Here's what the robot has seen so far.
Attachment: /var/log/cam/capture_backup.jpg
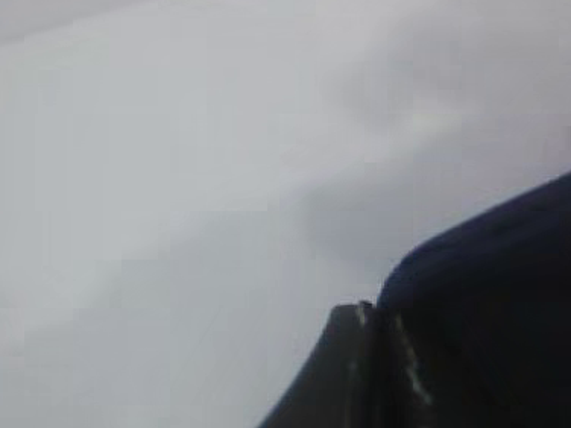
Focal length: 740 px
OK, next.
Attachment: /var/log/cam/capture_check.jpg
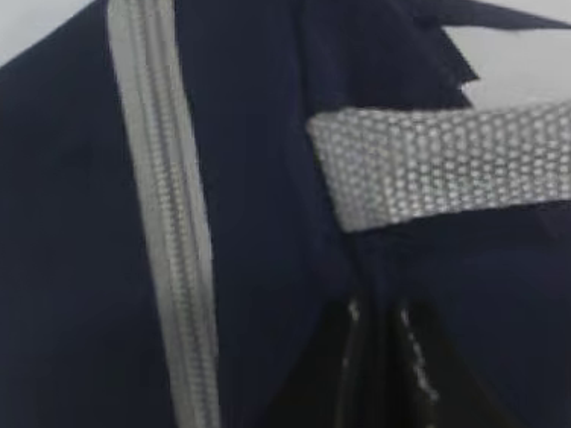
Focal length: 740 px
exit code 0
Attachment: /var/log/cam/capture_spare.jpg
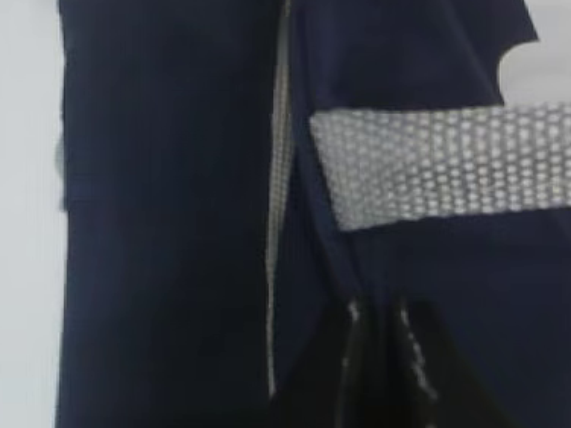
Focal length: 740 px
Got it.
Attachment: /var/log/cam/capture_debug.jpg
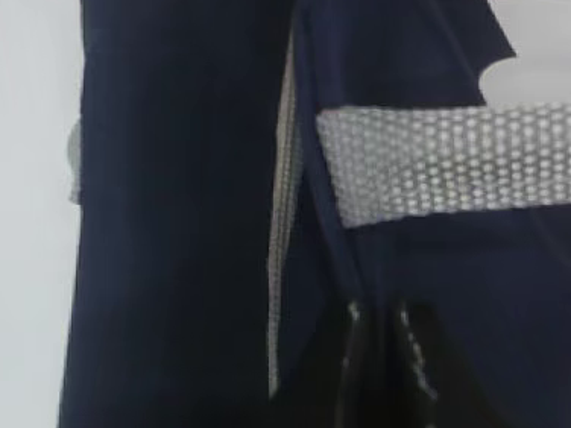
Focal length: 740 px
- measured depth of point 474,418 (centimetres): 8.4
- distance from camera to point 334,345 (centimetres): 10.1
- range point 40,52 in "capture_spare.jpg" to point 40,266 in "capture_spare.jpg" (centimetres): 11.4
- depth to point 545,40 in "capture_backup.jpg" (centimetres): 36.3
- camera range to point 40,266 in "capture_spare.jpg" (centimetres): 40.0
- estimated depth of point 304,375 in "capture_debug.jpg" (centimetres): 9.5
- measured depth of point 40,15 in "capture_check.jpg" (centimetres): 40.5
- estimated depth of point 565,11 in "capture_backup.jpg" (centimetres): 37.9
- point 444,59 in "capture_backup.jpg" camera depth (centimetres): 35.2
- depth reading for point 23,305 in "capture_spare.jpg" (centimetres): 40.6
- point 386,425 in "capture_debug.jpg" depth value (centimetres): 9.6
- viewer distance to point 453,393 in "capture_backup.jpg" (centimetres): 8.9
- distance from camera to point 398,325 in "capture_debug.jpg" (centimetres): 10.7
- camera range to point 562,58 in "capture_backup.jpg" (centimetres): 35.2
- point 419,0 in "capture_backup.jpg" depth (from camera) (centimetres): 38.9
